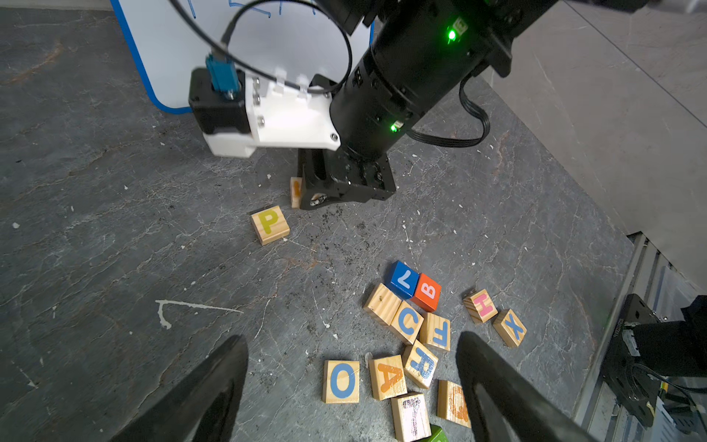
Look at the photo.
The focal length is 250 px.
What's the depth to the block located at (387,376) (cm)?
22.9 cm.
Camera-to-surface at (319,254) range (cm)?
27.4 cm.
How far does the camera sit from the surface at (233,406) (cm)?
8.6 cm.
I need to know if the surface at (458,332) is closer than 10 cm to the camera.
No.
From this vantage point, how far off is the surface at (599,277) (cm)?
42.9 cm.
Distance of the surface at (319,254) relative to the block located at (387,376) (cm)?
12.9 cm.
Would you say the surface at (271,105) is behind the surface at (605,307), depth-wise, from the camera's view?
No.
